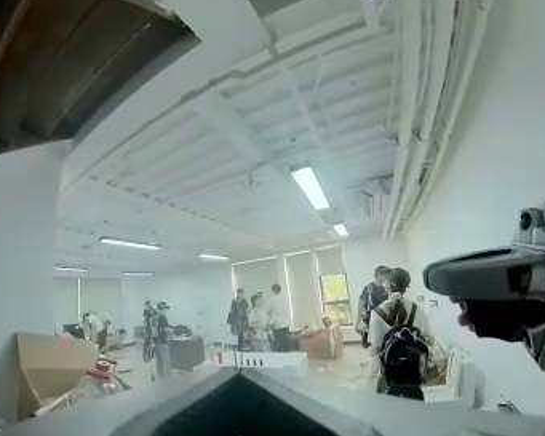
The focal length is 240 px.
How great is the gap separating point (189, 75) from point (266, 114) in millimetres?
817

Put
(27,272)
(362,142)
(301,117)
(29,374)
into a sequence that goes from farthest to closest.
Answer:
(362,142), (301,117), (27,272), (29,374)

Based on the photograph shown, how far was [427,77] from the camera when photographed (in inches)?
47.71

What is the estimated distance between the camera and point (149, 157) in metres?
2.008

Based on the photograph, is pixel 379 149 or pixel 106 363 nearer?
pixel 106 363

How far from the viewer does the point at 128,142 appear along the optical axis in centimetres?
146.0

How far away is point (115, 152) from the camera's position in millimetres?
1512

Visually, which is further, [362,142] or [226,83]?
[362,142]

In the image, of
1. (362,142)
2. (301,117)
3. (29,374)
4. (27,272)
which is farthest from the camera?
(362,142)

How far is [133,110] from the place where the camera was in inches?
47.79

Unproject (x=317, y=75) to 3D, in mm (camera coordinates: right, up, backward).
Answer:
(311, 939, -1510)

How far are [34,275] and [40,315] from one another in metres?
0.258

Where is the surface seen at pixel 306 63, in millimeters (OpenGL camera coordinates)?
(228, 962, -1400)

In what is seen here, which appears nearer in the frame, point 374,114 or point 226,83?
point 226,83

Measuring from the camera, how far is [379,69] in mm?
1480

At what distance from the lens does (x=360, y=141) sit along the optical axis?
228.1cm

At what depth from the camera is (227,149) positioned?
84.00 inches

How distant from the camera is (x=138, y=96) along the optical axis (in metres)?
1.128

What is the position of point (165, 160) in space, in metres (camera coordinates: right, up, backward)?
(-0.987, 0.563, -2.103)

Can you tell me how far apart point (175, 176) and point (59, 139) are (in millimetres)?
1215

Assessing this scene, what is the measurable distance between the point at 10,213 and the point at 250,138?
1.735 meters

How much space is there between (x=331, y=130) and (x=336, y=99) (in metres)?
0.366

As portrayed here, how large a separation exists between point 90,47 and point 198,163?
1514 mm
